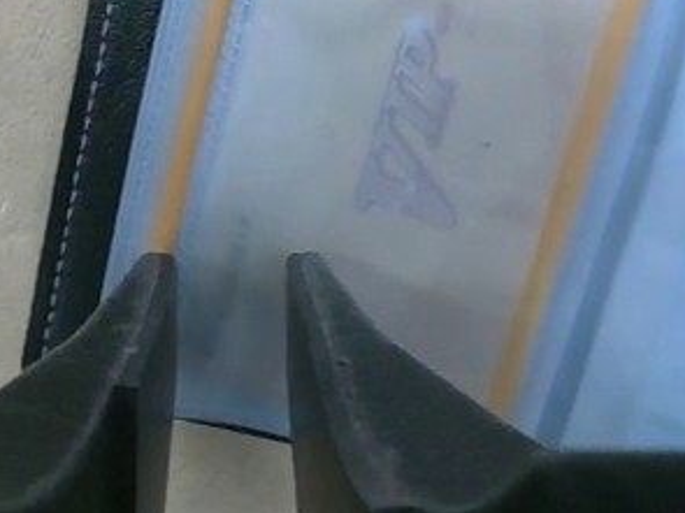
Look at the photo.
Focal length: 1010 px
what is distance of pixel (54, 335) to the camera
(Unit: centimetres) -> 16.5
Now find how far pixel (402, 240) is from pixel (73, 5). (Unit: centimetres) -> 6.3
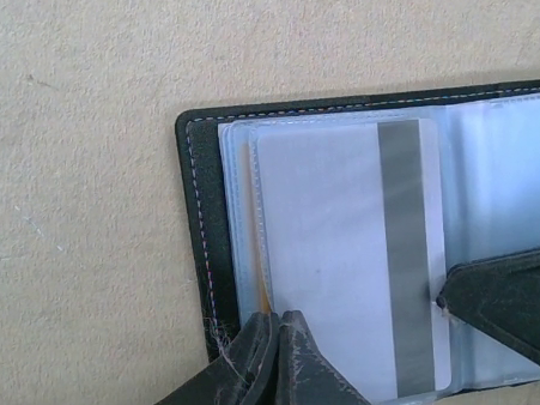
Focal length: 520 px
what is distance of pixel (401, 373) to the camera
(Unit: centimetres) -> 15.6
Now find how far pixel (401, 373) is from pixel (89, 354). (Unit: centimetres) -> 9.3
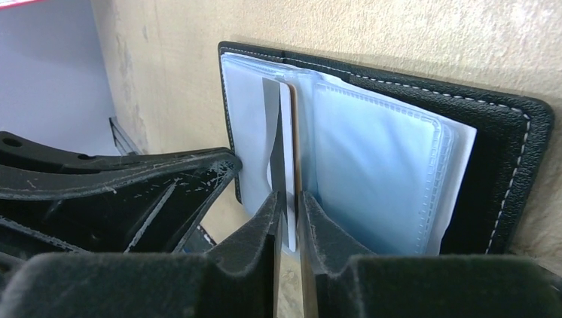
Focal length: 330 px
what is distance of pixel (361, 218) to the camera
(Unit: centimetres) -> 12.3
Now find how far pixel (124, 46) is from pixel (71, 142). (Unit: centimetres) -> 34.9
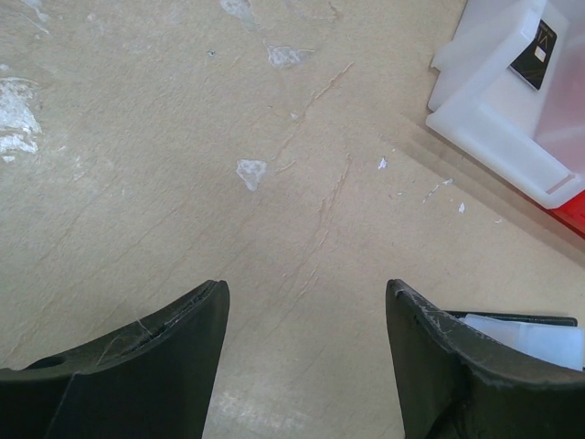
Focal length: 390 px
what is distance of pixel (342, 103) to the camera
(Unit: centimetres) -> 23.7
Now find how far pixel (527, 277) is from pixel (76, 189). (Unit: centimetres) -> 30.6
